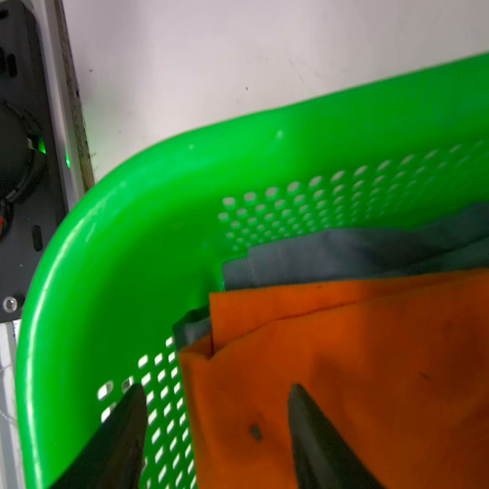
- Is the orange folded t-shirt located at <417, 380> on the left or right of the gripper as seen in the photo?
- That's right.
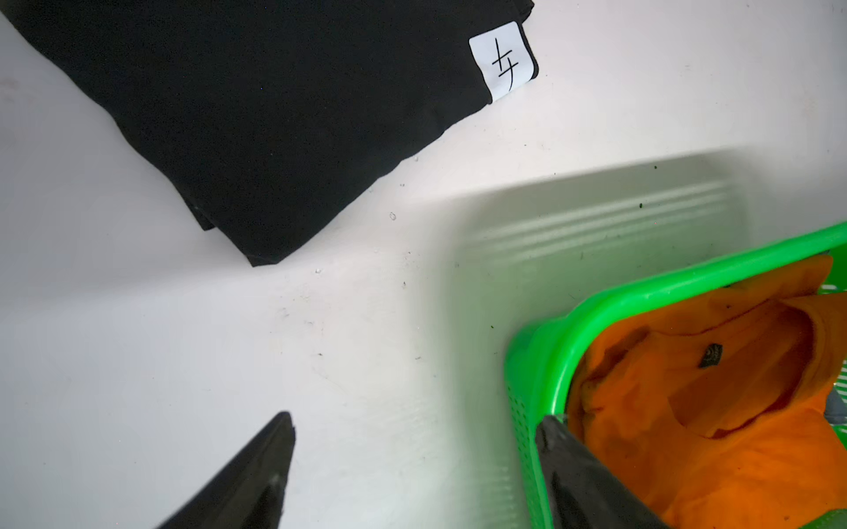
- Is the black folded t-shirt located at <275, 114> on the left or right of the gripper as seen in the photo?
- That's left.
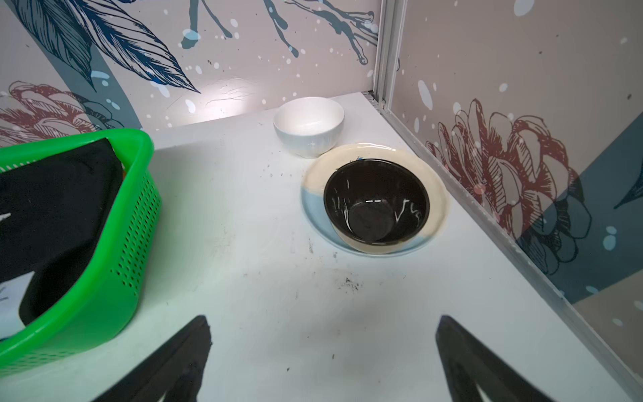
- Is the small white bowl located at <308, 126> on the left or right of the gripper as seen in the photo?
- That's left.
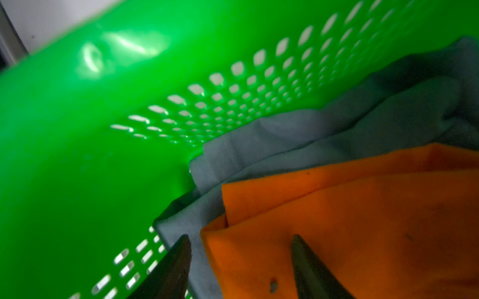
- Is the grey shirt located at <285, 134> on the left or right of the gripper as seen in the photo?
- That's right.
